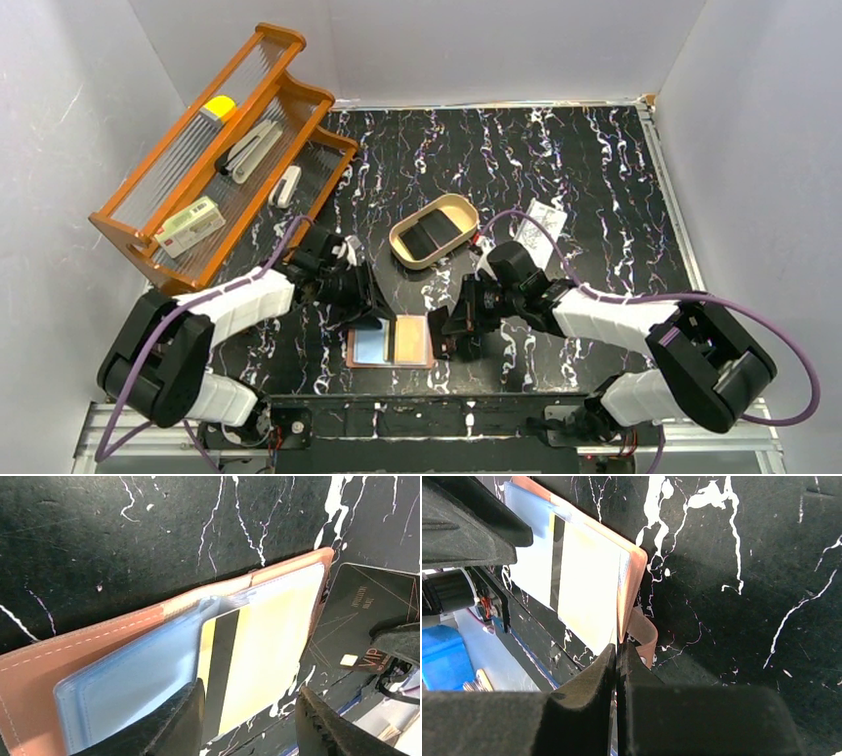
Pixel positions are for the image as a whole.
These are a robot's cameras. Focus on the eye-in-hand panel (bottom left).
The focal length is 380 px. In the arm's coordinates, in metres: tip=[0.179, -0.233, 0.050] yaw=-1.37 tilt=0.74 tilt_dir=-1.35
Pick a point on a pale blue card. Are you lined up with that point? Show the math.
Pale blue card: pixel (128, 687)
Going straight down, the gripper lands at: (210, 655)
Offset right in the image: about -0.036 m
Offset up in the image: about 0.013 m (measured in the arm's xy plane; from this camera angle, the point appears below the landing spot)
Image right, in the arm's axes = (cos(yaw), sin(yaw)) = (cos(-1.37), sin(-1.37)) = (0.199, -0.980)
Image up, in the arm's axes = (-sin(yaw), cos(yaw)) = (0.980, 0.199)
Move = offset right * image right + offset up * image up = -0.036 * (0.199, -0.980) + 0.013 * (0.980, 0.199) = (0.006, 0.038) m
Goal = tip + move = (0.179, -0.233) + (0.006, 0.038) = (0.185, -0.195) m
Distance to move = sqrt(0.006^2 + 0.038^2) = 0.038 m
Lined up (within 0.02 m)? 0.038 >= 0.02, so no
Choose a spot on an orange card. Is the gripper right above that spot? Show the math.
Orange card: pixel (265, 639)
Going straight down, the gripper lands at: (210, 655)
Offset right in the image: about 0.032 m
Offset up in the image: about -0.015 m (measured in the arm's xy plane; from this camera angle, the point appears above the landing spot)
Image right, in the arm's axes = (cos(yaw), sin(yaw)) = (cos(-1.37), sin(-1.37)) = (0.199, -0.980)
Image up, in the arm's axes = (-sin(yaw), cos(yaw)) = (0.980, 0.199)
Move = offset right * image right + offset up * image up = 0.032 * (0.199, -0.980) + (-0.015) * (0.980, 0.199) = (-0.008, -0.034) m
Goal = tip + move = (0.179, -0.233) + (-0.008, -0.034) = (0.171, -0.267) m
Distance to move = sqrt((-0.008)^2 + (-0.034)^2) = 0.035 m
Lined up (within 0.02 m)? 0.035 >= 0.02, so no
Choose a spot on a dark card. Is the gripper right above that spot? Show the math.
Dark card: pixel (377, 605)
Going straight down, the gripper lands at: (210, 655)
Offset right in the image: about 0.093 m
Offset up in the image: about -0.015 m (measured in the arm's xy plane; from this camera angle, the point appears above the landing spot)
Image right, in the arm's axes = (cos(yaw), sin(yaw)) = (cos(-1.37), sin(-1.37)) = (0.199, -0.980)
Image up, in the arm's axes = (-sin(yaw), cos(yaw)) = (0.980, 0.199)
Move = offset right * image right + offset up * image up = 0.093 * (0.199, -0.980) + (-0.015) * (0.980, 0.199) = (0.004, -0.094) m
Goal = tip + move = (0.179, -0.233) + (0.004, -0.094) = (0.183, -0.327) m
Distance to move = sqrt(0.004^2 + (-0.094)^2) = 0.094 m
Lined up (within 0.02 m)? 0.094 >= 0.02, so no
